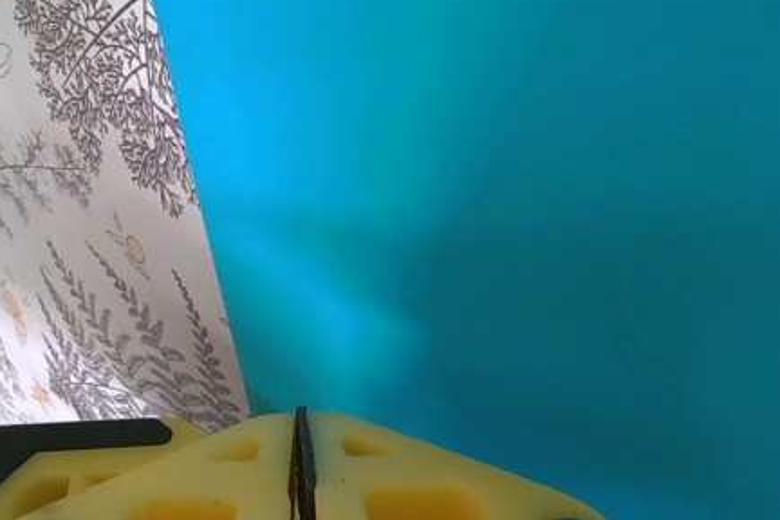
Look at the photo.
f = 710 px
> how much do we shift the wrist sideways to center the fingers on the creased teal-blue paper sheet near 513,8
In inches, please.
About 0.9 inches to the right, I think.
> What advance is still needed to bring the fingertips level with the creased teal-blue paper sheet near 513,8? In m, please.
0.007 meters or so.
